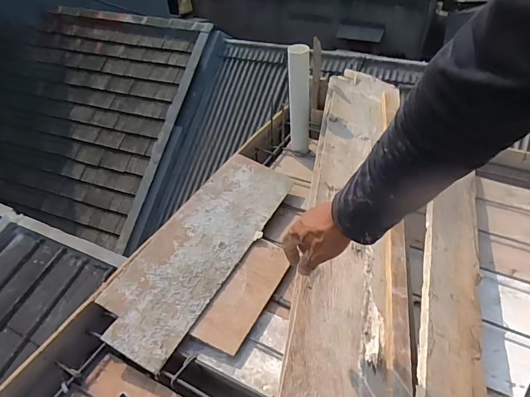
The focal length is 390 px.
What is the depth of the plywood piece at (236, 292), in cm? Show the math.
Edges: (276, 244), (211, 346)
Physical size ≈ 28.7 cm
Size in pixels = √((276 - 211)² + (346 - 244)²) = 121 px
Distance from the camera = focal length × physical size / size in pixels = 390 × 28.7 / 121 = 92.5 cm
